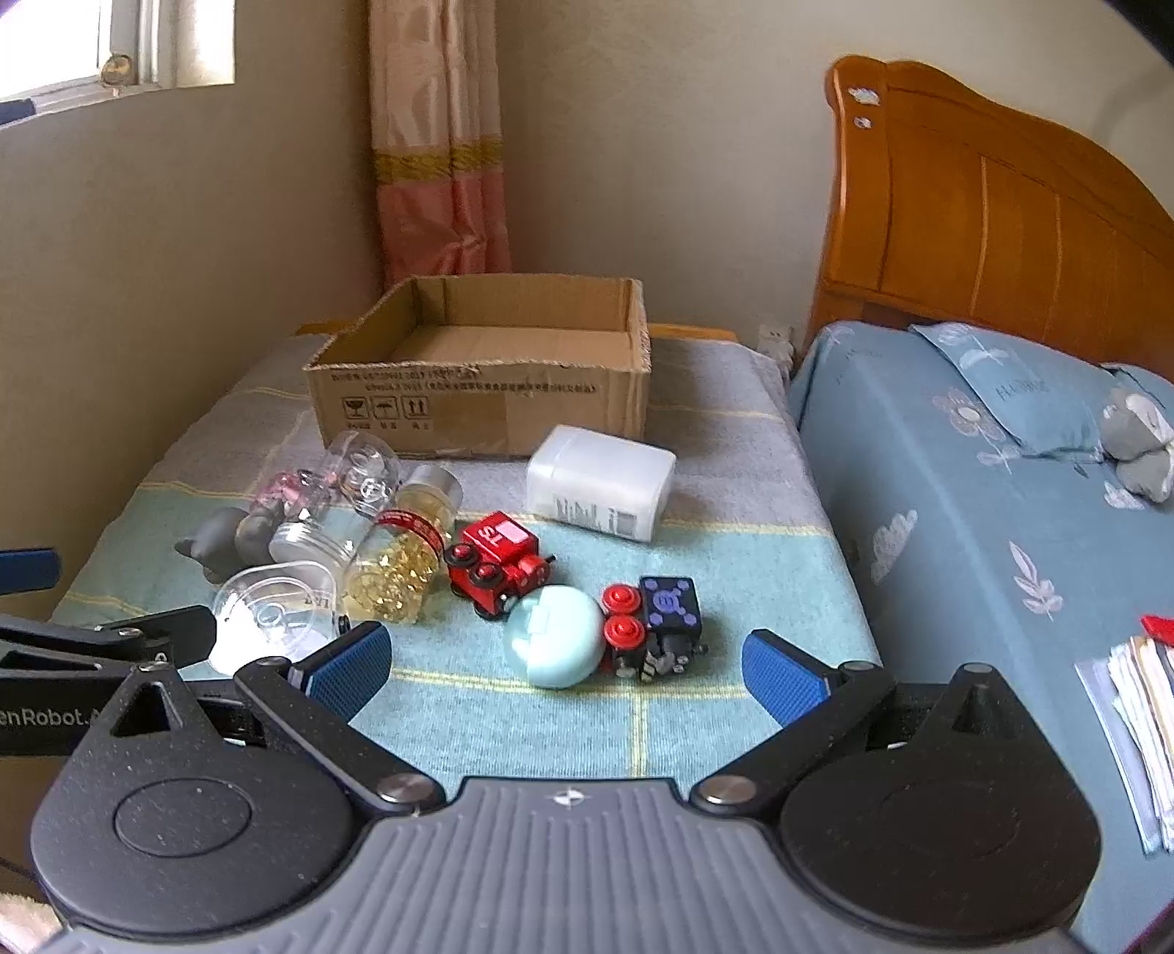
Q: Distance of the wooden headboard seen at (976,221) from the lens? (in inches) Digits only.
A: 32.5
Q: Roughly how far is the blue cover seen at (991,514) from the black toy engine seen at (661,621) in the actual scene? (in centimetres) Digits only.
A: 56.9
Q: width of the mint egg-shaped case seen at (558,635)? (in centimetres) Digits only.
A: 5.0
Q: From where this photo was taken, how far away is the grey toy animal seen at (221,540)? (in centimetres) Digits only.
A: 28.8
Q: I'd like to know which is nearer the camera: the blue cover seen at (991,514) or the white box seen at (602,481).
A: white box
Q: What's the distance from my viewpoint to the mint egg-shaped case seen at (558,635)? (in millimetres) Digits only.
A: 263
